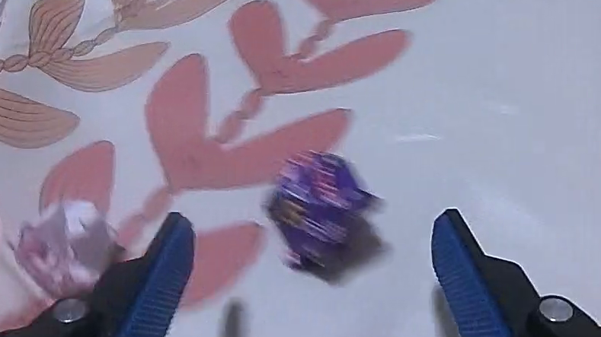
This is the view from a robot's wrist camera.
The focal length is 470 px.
**Find the crumpled purple wrapper. Give the pixel, then the depth in centimetres.**
(x=316, y=216), 15.1 cm

**At which pixel can you see the pale pink crumpled wad, and how far away, in centimetres?**
(x=65, y=251), 16.2 cm

